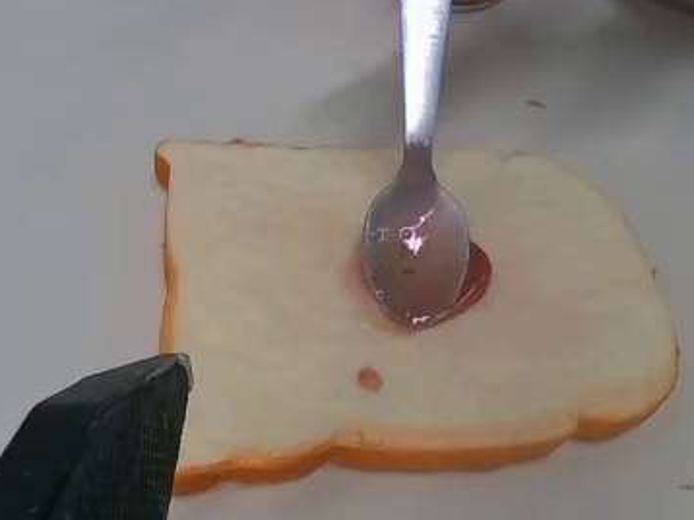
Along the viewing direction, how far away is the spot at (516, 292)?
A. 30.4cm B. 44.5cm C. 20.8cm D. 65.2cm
C
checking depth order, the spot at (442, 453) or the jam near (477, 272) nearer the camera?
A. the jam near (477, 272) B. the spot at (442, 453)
B
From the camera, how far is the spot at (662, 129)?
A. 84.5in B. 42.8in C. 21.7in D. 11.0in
D
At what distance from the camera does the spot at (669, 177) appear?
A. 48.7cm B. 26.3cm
B
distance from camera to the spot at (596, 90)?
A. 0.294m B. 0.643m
A
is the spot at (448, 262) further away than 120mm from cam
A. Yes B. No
A
